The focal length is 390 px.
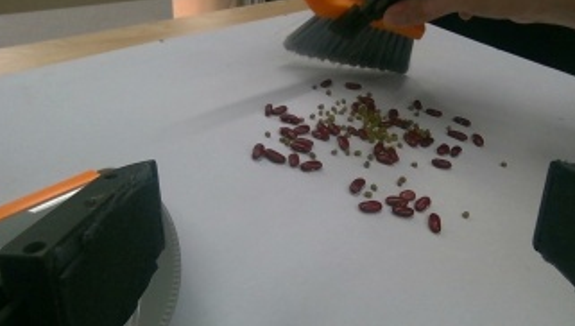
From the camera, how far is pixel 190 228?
0.224 m

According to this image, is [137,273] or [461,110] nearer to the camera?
[137,273]

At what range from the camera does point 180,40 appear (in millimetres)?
436

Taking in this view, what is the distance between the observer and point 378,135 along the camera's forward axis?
32.4cm

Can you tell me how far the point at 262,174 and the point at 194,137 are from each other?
0.213 feet

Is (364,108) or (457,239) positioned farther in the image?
(364,108)

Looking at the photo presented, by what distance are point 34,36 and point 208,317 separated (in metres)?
1.509

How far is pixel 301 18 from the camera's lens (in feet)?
1.822

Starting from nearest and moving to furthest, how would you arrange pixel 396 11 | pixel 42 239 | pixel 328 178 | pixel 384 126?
pixel 42 239 < pixel 328 178 < pixel 396 11 < pixel 384 126

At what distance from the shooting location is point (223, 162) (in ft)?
0.900

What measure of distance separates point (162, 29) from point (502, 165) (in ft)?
1.398

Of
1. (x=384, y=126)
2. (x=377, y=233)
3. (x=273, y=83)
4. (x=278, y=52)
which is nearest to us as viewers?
(x=377, y=233)

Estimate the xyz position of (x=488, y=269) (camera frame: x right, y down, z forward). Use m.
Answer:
(0.119, 0.063, 0.222)

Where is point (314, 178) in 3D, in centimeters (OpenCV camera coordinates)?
(1.9, 1.1, 27.2)

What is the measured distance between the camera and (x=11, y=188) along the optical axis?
0.762 ft

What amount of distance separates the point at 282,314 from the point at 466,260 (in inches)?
4.62

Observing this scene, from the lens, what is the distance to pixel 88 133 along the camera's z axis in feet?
0.927

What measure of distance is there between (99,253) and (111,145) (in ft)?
0.739

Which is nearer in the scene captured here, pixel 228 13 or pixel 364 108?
pixel 364 108

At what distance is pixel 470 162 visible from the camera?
310 millimetres

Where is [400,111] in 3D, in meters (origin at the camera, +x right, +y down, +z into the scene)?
(0.107, -0.048, 0.364)

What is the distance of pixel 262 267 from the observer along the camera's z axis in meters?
0.208

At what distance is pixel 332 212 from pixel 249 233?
5.6cm
